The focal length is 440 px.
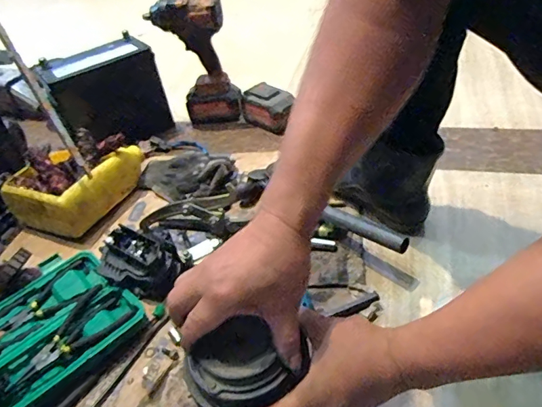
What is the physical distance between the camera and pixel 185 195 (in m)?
0.818

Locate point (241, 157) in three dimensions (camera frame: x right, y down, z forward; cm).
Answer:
(-6.4, -9.9, 94.3)

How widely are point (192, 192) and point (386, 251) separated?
1.216 feet

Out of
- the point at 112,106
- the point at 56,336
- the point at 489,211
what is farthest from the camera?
the point at 112,106

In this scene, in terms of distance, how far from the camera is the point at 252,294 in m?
0.343

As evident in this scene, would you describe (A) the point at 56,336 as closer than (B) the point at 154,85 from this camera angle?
Yes

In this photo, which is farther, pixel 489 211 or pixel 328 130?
pixel 489 211

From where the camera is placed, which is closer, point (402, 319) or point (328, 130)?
point (328, 130)

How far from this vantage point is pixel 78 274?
70.2 cm

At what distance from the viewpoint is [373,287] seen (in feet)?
2.066

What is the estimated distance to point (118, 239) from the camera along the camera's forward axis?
66.3cm

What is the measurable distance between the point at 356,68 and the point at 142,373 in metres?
0.471

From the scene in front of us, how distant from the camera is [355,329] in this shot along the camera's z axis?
0.384 m

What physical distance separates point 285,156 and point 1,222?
2.438 feet

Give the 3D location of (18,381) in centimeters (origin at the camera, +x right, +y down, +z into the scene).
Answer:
(-32.5, 22.9, 55.9)

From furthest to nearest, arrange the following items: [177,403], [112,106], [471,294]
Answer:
[112,106]
[177,403]
[471,294]

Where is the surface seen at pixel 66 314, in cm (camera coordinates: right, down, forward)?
(-30.0, 16.2, 63.5)

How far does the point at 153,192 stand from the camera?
2.860 feet

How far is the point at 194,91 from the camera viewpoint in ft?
3.511

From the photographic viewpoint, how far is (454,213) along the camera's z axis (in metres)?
0.731

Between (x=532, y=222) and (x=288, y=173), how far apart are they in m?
0.518

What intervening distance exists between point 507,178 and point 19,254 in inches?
32.84

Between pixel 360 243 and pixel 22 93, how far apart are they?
1071 mm
